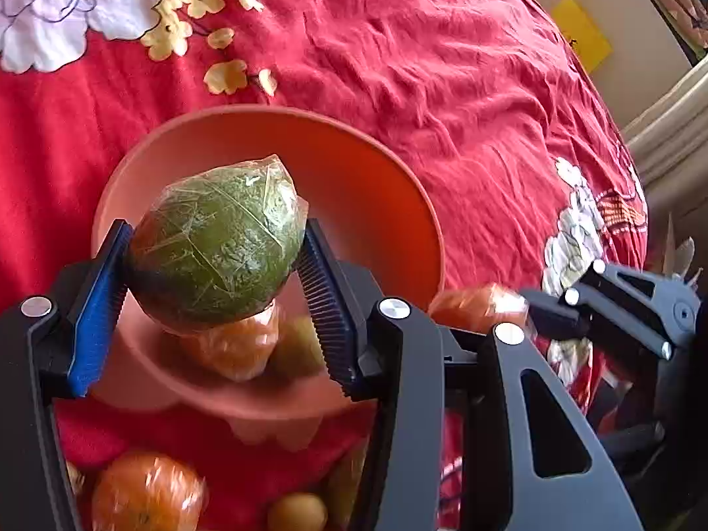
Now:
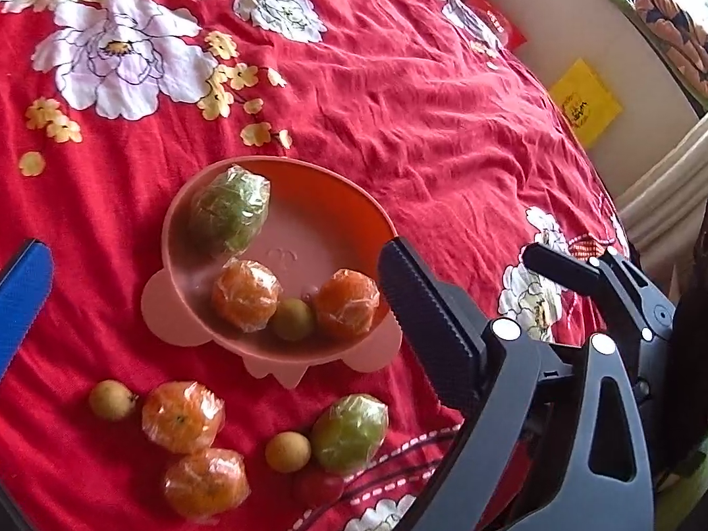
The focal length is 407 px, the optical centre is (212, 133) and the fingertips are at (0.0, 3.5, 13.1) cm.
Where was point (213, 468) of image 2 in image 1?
out of view
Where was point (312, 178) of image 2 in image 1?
[311, 133]
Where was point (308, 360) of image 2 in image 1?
[321, 408]
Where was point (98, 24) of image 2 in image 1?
out of view
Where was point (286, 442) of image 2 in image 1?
[295, 509]
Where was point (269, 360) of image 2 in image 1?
[266, 418]
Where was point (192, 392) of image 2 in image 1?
[157, 479]
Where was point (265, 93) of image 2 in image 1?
[235, 20]
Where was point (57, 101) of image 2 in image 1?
out of view
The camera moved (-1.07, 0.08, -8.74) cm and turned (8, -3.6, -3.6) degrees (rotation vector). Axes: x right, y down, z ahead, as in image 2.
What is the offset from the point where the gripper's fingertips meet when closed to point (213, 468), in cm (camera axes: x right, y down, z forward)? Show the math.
Same point in image 1: out of view, so can't triangulate
Estimated depth ≈ 14.6 cm
Right of the camera ≈ 0.0 cm
Down from the camera ≈ 16.1 cm
From the fingertips = (right, down, depth) − fingertips = (0.0, 16.1, 14.6) − (0.0, 3.5, 13.1) = (0.0, 12.6, 1.5) cm
Would the fingertips close on that exact spot? no
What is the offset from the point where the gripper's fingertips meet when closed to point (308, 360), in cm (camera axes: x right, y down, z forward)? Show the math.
Same point in image 1: (321, 408)
Lens distortion: too large to triangulate
Estimated depth ≈ 19.8 cm
Right of the camera ≈ 5.4 cm
Down from the camera ≈ 12.7 cm
From the fingertips = (right, down, depth) − fingertips = (5.4, 12.7, 19.8) − (0.0, 3.5, 13.1) = (5.4, 9.2, 6.7) cm
Would the fingertips close on that exact spot? no
